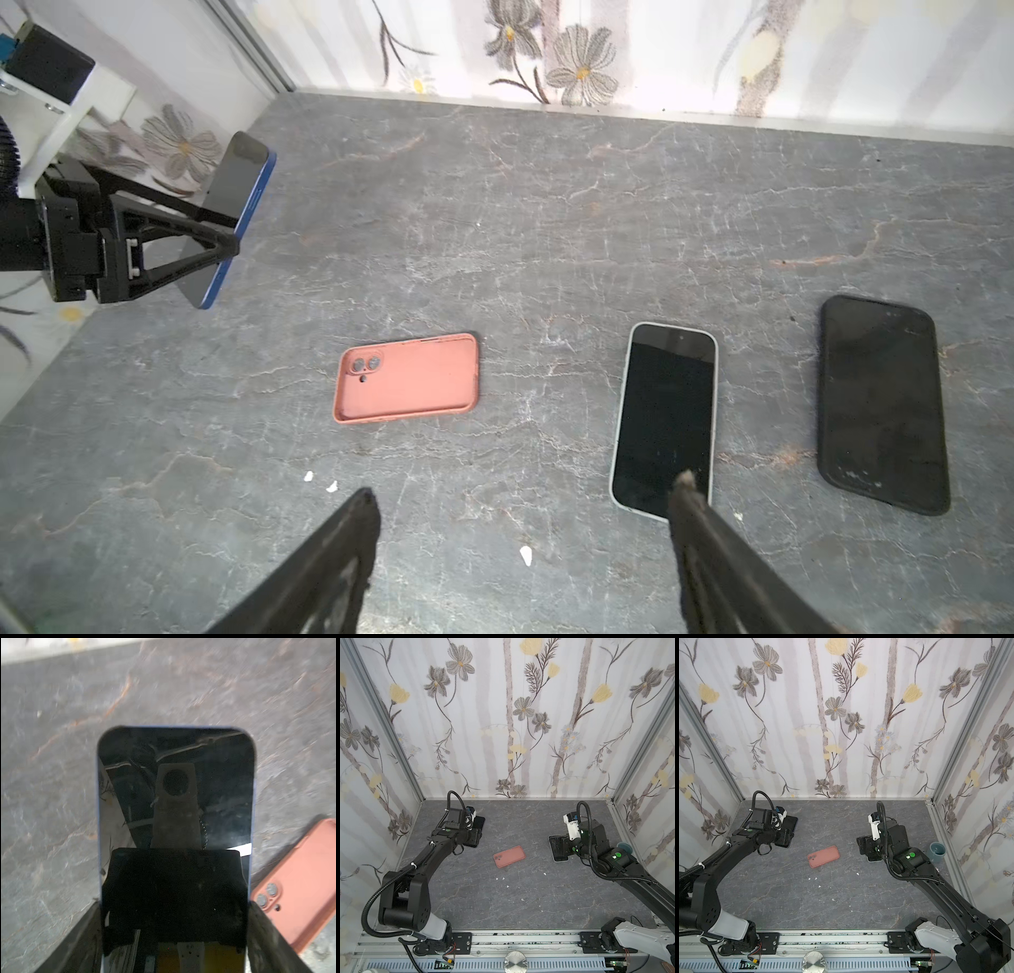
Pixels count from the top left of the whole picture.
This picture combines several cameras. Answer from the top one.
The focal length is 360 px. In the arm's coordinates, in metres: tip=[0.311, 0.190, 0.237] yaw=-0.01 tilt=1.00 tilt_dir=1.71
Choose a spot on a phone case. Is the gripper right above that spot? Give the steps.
Phone case: pixel (404, 378)
Where the gripper would land: (577, 517)
Offset right in the image ≈ -0.166 m
Offset up in the image ≈ 0.117 m
Image right, in the arm's axes = (cos(yaw), sin(yaw)) = (cos(-0.01), sin(-0.01)) = (1.000, -0.010)
Image up, in the arm's axes = (-sin(yaw), cos(yaw)) = (0.010, 1.000)
Move = offset right * image right + offset up * image up = -0.166 * (1.000, -0.010) + 0.117 * (0.010, 1.000) = (-0.165, 0.119) m
New position = tip + move = (0.311, 0.190) + (-0.165, 0.119) = (0.146, 0.309) m
Distance to move = sqrt((-0.165)^2 + 0.119^2) = 0.203 m
Lined up (within 0.02 m)? 0.203 >= 0.02, so no
